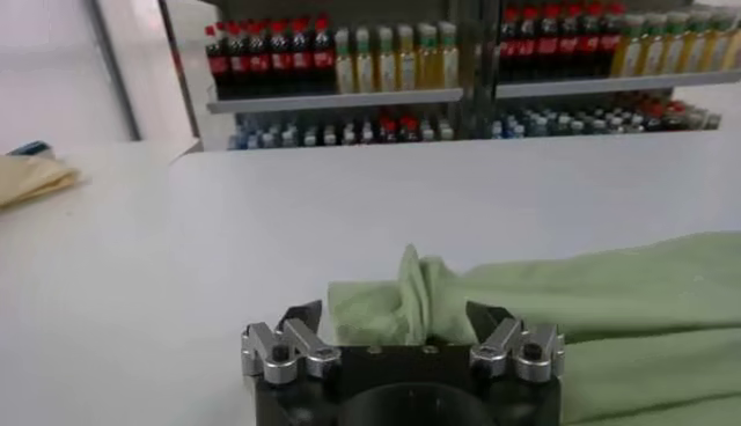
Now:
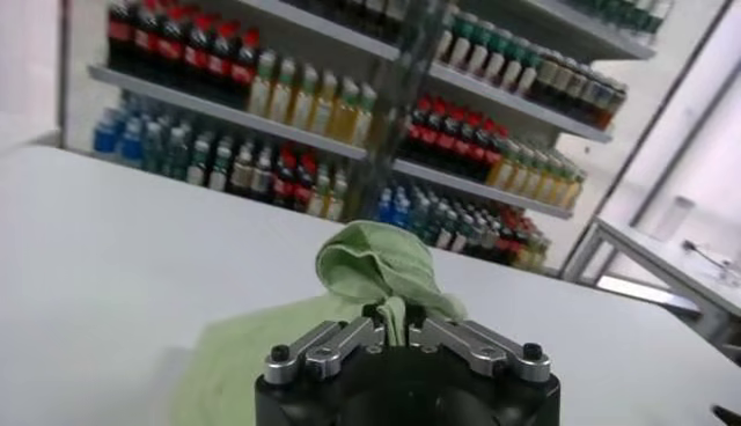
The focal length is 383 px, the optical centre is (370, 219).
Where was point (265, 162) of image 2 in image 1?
[368, 135]
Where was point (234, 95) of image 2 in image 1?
[323, 82]
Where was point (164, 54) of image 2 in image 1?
[257, 69]
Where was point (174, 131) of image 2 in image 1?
[284, 135]
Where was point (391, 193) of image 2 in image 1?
[502, 125]
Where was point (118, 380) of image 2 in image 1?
[299, 288]
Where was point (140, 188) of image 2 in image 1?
[271, 161]
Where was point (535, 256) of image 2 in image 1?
hidden
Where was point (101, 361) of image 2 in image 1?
[282, 278]
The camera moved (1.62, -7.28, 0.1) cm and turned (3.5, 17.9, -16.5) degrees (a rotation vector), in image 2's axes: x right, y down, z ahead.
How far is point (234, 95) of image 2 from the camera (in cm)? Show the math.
Match in image 1: (323, 82)
Lens distortion: small
Without the rotation = (323, 82) rotated by (-3.5, -17.9, 16.5) degrees = (238, 73)
Shift in y = 73 − 95 = -22 px
Pixels from centre = 73 − 219 = -146 px
Depth = (focal length × move down − pixels from centre × move ahead) ÷ shift = (383 × (-7.28) − (-146) × 0.1) ÷ (-22) = (-2788.24 − (-14.6)) ÷ (-22) = -2773.64 ÷ (-22) = 126.1 cm
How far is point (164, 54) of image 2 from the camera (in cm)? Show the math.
Match in image 1: (257, 69)
Lens distortion: small
Without the rotation = (257, 69) rotated by (-3.5, -17.9, 16.5) degrees = (169, 30)
Shift in y = 30 − 54 = -24 px
Pixels from centre = 30 − 219 = -189 px
Depth = (focal length × move down − pixels from centre × move ahead) ÷ shift = (383 × (-7.28) − (-189) × 0.1) ÷ (-24) = (-2788.24 − (-18.9)) ÷ (-24) = -2769.34 ÷ (-24) = 115.4 cm
